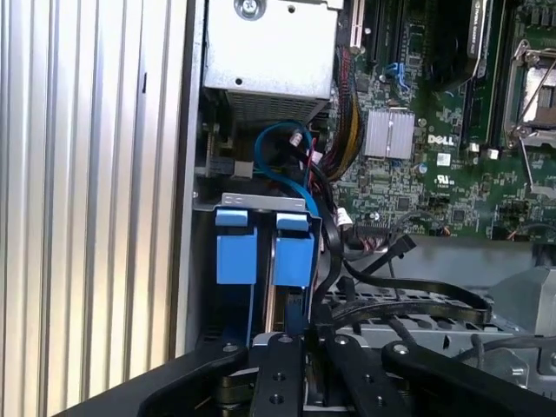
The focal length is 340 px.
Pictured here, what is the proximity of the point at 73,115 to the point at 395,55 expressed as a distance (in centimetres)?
29.7

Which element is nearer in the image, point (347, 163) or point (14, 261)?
point (347, 163)

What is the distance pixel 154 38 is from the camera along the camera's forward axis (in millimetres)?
316

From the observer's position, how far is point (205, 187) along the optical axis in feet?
0.66

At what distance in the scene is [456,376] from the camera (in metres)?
0.09

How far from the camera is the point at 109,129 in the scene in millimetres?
316

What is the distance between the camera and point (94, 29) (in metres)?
0.31

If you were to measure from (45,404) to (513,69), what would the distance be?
55.4cm

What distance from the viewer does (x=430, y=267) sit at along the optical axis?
1.151 ft

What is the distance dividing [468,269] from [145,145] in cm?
34.7

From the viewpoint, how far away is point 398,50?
1.002 ft

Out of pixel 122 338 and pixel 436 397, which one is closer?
pixel 436 397

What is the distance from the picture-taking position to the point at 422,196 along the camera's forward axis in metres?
0.33

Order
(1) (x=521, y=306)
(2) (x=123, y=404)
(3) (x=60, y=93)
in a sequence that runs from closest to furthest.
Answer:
(2) (x=123, y=404) < (1) (x=521, y=306) < (3) (x=60, y=93)

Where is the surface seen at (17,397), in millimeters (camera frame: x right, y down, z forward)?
(-251, 178, 328)

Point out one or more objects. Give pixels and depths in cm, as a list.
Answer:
- disk (294, 252): 18.4 cm

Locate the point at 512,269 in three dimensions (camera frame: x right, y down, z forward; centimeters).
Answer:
(24.8, 6.1, 35.9)

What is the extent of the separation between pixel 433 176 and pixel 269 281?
0.22 m
